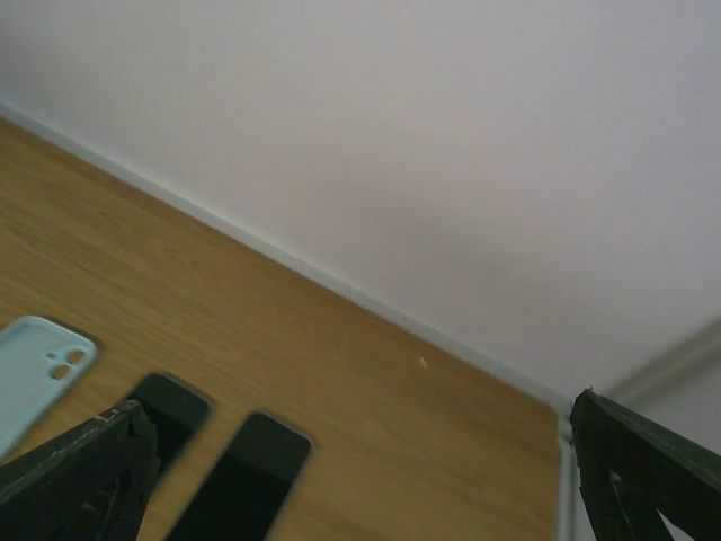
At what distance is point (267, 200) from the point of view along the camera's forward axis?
1.739ft

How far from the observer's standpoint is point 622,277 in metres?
0.428

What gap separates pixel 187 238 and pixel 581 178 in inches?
16.96

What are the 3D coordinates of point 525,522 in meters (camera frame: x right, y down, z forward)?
(0.160, 0.245, 0.427)

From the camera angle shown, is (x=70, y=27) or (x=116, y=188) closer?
(x=70, y=27)

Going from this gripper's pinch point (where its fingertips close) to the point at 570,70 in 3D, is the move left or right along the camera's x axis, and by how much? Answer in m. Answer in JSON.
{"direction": "right", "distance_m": 0.158}

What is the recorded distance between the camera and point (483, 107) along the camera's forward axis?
1.220 feet

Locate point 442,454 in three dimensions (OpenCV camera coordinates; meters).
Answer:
(0.081, 0.186, 0.447)

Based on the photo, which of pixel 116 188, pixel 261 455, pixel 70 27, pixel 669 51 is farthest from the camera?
pixel 116 188

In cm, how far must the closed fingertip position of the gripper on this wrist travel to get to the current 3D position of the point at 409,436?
38.2

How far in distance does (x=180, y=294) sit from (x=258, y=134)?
0.193m

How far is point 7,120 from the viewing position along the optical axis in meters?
0.571

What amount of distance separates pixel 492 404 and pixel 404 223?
0.759ft

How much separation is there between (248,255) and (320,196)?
0.398 ft

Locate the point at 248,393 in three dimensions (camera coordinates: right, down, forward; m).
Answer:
(-0.111, 0.118, 0.428)

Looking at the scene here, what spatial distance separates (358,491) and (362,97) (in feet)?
1.185

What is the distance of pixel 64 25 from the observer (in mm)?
473

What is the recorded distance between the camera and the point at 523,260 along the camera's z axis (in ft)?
1.497

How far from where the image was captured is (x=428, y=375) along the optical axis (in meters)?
0.506

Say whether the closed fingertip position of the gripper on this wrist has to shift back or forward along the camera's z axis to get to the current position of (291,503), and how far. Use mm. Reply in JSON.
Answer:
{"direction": "forward", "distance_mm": 280}

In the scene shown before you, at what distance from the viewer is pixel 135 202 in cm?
54.4

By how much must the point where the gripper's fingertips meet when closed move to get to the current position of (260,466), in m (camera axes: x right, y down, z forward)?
(-0.089, 0.135, 0.286)

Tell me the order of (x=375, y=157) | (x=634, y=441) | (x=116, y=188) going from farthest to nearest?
(x=116, y=188) > (x=375, y=157) > (x=634, y=441)

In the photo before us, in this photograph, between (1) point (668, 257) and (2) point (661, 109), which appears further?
(1) point (668, 257)

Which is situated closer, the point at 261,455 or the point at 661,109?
the point at 661,109

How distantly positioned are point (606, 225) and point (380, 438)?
0.295 m

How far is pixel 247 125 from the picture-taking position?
472 mm
